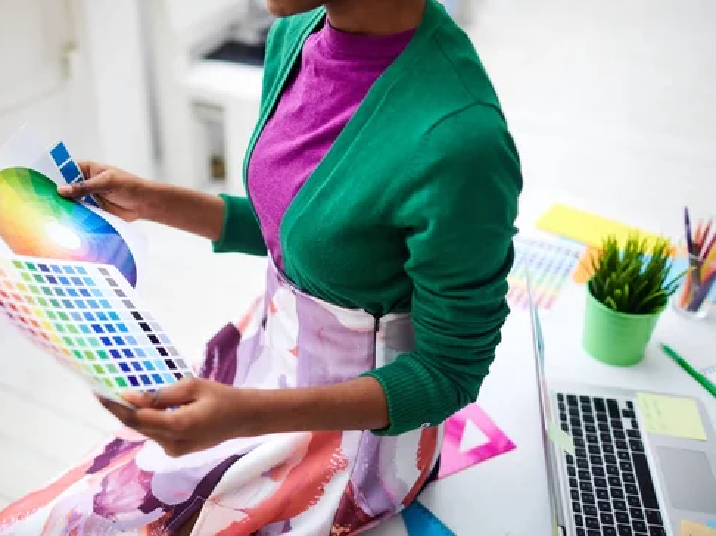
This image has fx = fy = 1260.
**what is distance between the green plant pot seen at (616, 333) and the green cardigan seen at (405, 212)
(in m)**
0.50 m.

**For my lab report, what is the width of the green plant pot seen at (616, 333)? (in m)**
0.09 m.

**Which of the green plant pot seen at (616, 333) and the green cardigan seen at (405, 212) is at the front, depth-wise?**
The green cardigan.

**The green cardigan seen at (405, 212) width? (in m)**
0.43 m.

